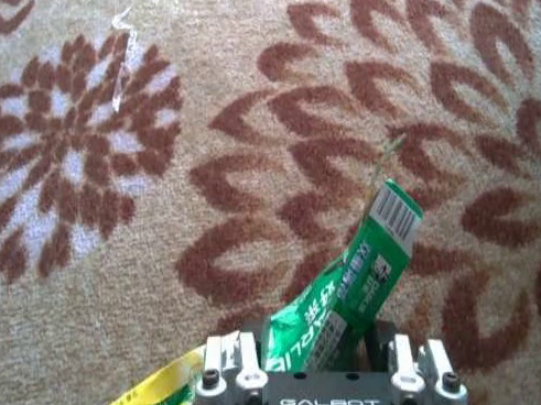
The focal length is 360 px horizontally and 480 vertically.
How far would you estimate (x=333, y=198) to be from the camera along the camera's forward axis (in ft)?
0.876

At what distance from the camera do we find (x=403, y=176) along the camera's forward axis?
10.53 inches

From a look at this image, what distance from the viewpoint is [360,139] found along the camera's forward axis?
11.34 inches

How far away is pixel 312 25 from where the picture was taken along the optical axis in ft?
1.172

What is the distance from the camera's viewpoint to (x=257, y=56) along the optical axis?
34.7cm

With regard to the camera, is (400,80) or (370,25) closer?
(400,80)

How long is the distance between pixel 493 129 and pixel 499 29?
0.100 m

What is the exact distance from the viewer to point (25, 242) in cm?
28.7

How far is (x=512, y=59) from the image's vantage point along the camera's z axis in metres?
0.305

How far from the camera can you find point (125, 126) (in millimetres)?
329

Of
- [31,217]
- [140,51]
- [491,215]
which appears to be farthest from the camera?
[140,51]

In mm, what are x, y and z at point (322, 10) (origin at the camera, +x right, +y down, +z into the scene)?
(53, -148, 367)

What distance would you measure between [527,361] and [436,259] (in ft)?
0.223

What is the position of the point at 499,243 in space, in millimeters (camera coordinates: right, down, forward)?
(157, 21, 233)

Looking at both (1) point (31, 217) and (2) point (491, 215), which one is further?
(1) point (31, 217)

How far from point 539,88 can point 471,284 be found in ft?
0.531

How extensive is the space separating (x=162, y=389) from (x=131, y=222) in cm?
11.4

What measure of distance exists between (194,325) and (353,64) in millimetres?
219

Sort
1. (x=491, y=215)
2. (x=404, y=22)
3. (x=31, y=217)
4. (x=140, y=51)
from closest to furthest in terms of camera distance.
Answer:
1. (x=491, y=215)
2. (x=31, y=217)
3. (x=404, y=22)
4. (x=140, y=51)

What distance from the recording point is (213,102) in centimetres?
32.7

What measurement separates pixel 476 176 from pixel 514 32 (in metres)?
0.141

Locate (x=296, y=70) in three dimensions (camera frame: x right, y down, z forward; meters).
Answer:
(0.025, -0.091, 0.332)

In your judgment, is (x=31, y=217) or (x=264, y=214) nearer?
(x=264, y=214)
